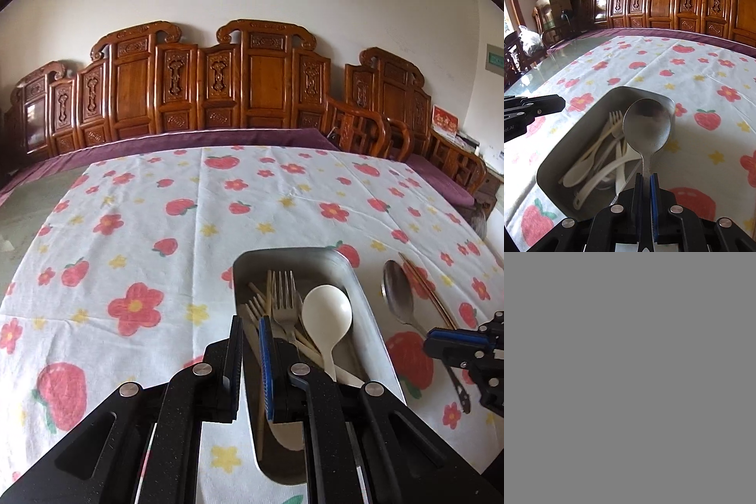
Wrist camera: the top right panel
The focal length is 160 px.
Let me know the depth of the metal spoon at column 646, row 126.
Options: 3.2 inches | 1.8 inches | 5.8 inches
5.8 inches
Let me know the depth of the spot at column 666, row 90.
Options: 12.9 inches | 23.5 inches | 42.6 inches | 7.1 inches
12.9 inches
Let me know the depth of the spot at column 661, row 242.
Options: 1.1 inches | 2.4 inches | 5.2 inches
2.4 inches
Let me know the depth of the spot at column 661, row 239.
Options: 1.5 inches | 5.5 inches | 3.6 inches | 2.4 inches
2.4 inches
